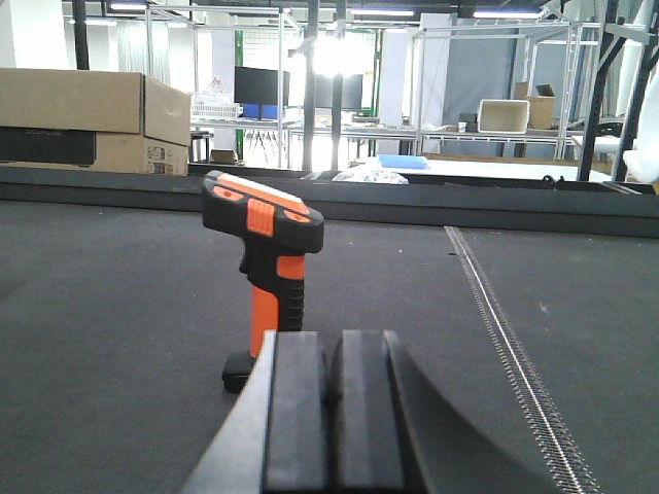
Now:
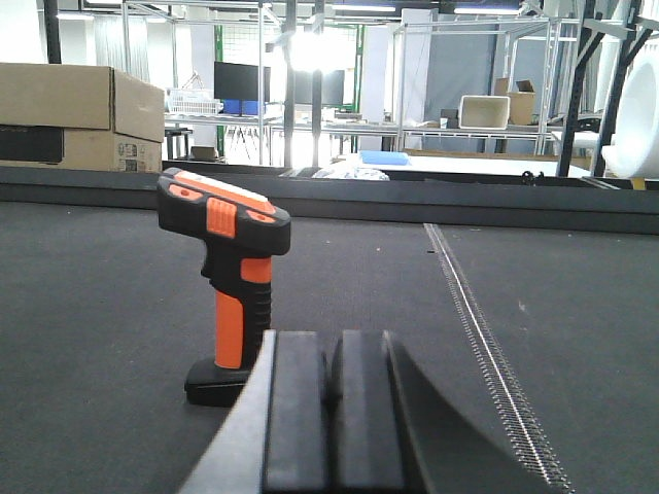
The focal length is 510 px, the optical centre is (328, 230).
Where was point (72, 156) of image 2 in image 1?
[104, 159]
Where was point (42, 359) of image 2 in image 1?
[87, 350]
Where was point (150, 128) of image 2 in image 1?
[177, 132]
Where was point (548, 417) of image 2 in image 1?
[570, 412]
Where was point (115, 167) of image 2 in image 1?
[145, 169]
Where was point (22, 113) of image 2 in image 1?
[56, 117]
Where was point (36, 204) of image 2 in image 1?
[69, 205]
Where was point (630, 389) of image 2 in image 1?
[650, 387]
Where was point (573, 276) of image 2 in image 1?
[594, 279]
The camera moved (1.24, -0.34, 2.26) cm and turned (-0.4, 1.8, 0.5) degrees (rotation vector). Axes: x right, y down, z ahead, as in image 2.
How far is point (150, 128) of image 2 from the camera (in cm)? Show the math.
In image 1: (177, 132)
Lens distortion: small
With the camera's turn undone = (177, 132) rotated by (0.4, -1.8, -0.5) degrees = (158, 129)
Disparity in x = 158 - 150 = 8 px, too small to triangulate
Depth by eye: about 126.6 cm
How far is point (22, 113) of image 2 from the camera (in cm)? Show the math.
In image 1: (56, 117)
Lens distortion: small
With the camera's turn undone = (56, 117) rotated by (0.4, -1.8, -0.5) degrees = (34, 114)
Disparity in x = 34 - 22 = 12 px
Pixels from centre = 34 - 328 = -294 px
Depth = (focal length * move right - pixels from centre * move ahead) / disparity = (510 * 1.24 - (-294) * 2.26) / 12 = (632.4 - (-664.44)) / 12 = 1296.84 / 12 = 108.1 cm
